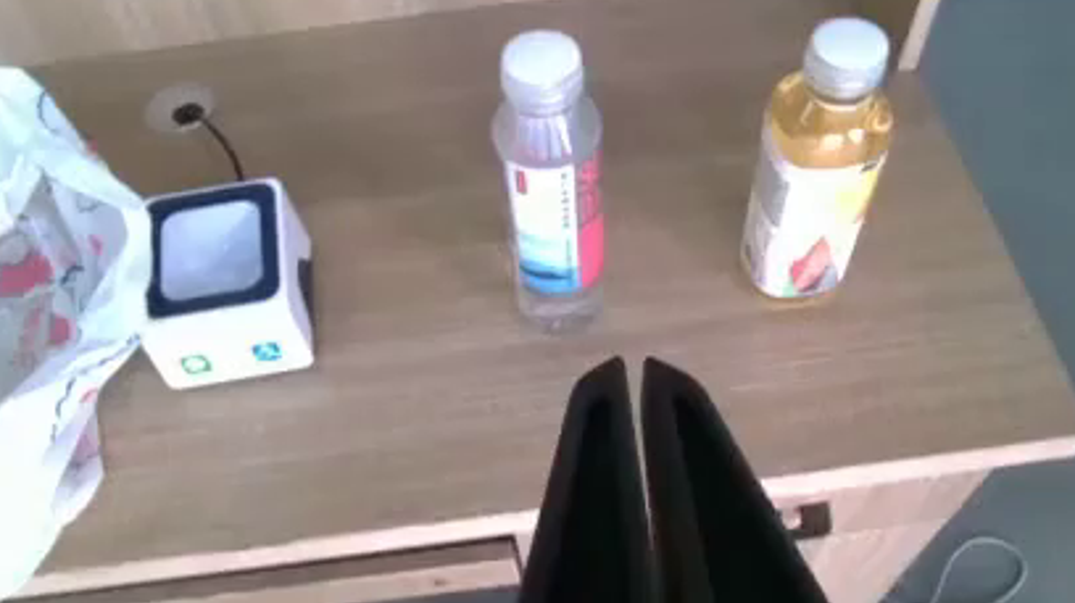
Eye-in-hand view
(1) How broad is the bottle @ [546, 127]? A rough figure will do.
Solution: 5 cm.
